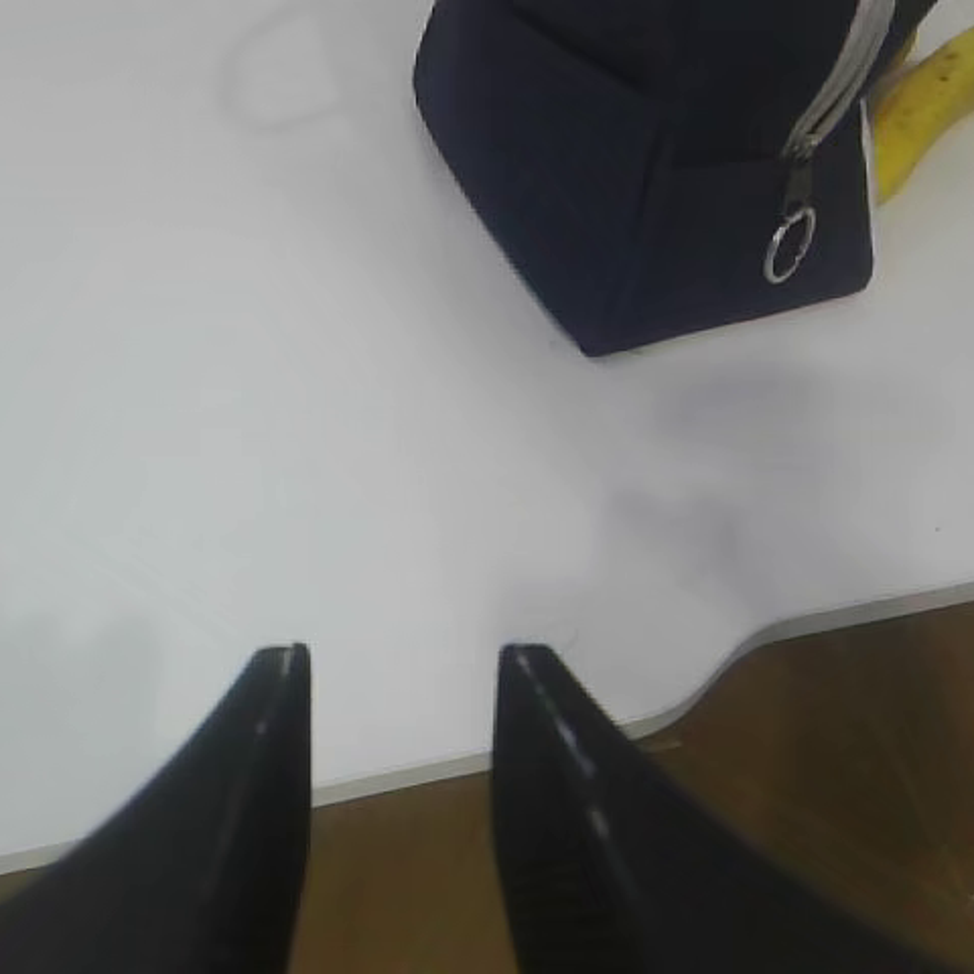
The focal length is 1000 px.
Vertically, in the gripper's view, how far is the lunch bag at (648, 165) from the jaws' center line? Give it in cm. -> 4.2 cm up
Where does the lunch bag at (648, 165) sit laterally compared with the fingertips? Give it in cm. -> 9.4 cm to the right
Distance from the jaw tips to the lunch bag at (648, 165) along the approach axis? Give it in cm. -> About 28.7 cm
